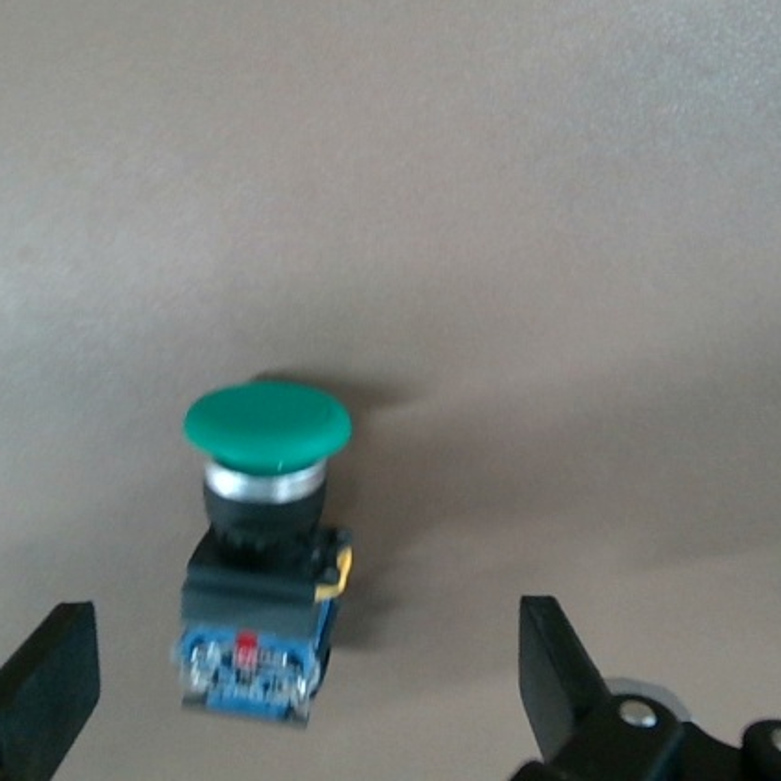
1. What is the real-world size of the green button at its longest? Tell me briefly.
Estimated 3.8cm.
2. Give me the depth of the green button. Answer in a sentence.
It's roughly 16.3cm from the lens.
